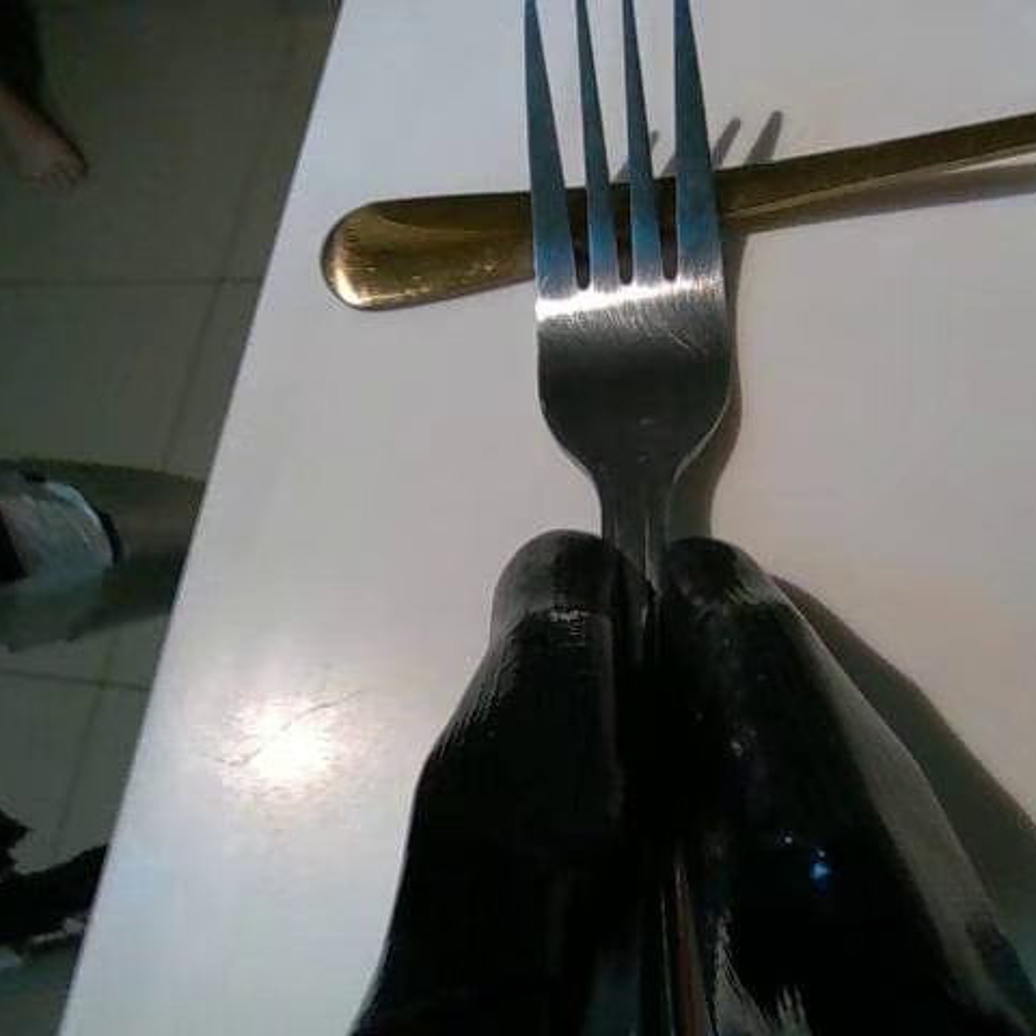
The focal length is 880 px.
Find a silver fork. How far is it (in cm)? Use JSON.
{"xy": [637, 365], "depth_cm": 11.5}
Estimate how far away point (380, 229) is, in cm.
12.5
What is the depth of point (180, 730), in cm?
11.0
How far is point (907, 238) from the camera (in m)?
0.110
